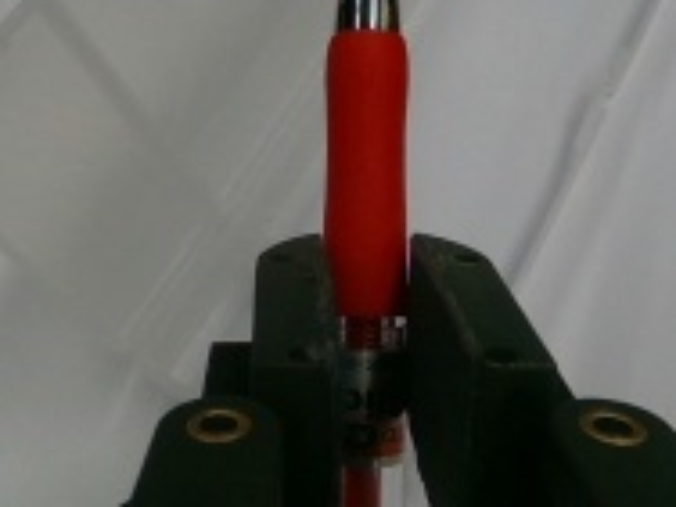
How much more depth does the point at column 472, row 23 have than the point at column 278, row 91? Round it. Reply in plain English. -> The point at column 472, row 23 is 0.03 metres farther back.
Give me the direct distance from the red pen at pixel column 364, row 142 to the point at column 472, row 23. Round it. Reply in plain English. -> My estimate is 0.17 metres.
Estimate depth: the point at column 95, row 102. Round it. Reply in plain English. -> Close to 0.16 metres.
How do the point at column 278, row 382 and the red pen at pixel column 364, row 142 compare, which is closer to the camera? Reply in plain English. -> Pretty sure it's the point at column 278, row 382.
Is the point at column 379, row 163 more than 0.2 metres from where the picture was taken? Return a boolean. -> False
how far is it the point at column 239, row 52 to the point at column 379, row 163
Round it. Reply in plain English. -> About 0.11 metres.
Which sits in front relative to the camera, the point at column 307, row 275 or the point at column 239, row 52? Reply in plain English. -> It's the point at column 307, row 275.
